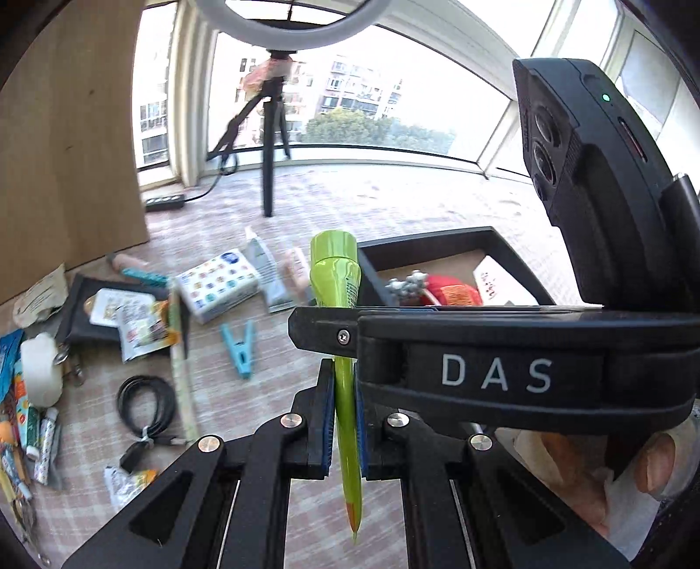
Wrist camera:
i need the depth for the lime-green tube @ (339, 280)
No need to be exact. Write numbers in words. One hundred twenty-two millimetres.
From this vantage point, how far off is the surface at (138, 200)? No need to be exact. Write numbers in words. Two hundred twenty-seven millimetres.
Tell me the distance from the camera to the surface at (409, 111). No need to be exact. Write numbers in words. Five hundred five millimetres.
When you look at this photo, can you tell me which of the two, the surface at (127, 209) or the surface at (468, 131), is positioned farther away from the camera that took it? The surface at (468, 131).
How far into the scene is the checked tabletop @ (271, 394), counting from the camera? No need to be exact. Write numbers in words. Two hundred fifteen millimetres.
The surface at (389, 145) or the surface at (216, 338), which one's closer? The surface at (216, 338).
the depth at the surface at (160, 123)? No need to be exact. Write numbers in words. Two hundred seventy-four millimetres.
Between the surface at (389, 145) and the checked tabletop @ (271, 394), how far is it? No need to be exact. Write numbers in words. Five hundred ninety-seven millimetres.
